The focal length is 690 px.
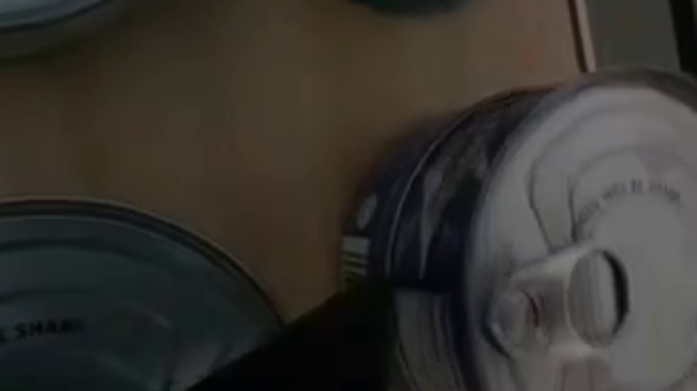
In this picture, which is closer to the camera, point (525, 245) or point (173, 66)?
point (525, 245)

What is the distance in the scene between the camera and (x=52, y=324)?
0.123 meters

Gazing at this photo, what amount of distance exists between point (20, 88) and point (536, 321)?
0.364 feet

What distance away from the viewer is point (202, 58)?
163 millimetres

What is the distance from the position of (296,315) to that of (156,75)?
2.43 inches

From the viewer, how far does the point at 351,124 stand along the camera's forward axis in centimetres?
17.4

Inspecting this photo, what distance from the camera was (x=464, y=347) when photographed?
0.372 feet

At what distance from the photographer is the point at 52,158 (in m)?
0.151

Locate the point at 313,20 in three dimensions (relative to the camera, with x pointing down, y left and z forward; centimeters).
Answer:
(-4.3, 0.8, 17.3)

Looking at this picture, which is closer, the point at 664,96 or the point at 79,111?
the point at 664,96

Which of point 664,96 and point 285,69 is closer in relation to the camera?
point 664,96

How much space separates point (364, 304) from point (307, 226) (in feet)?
0.254

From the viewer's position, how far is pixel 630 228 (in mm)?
119

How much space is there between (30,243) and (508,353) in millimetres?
80

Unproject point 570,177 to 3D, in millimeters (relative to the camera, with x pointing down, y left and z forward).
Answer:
(-3, -39, 117)

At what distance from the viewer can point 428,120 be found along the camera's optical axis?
0.181 m

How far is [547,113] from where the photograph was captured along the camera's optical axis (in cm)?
11.7
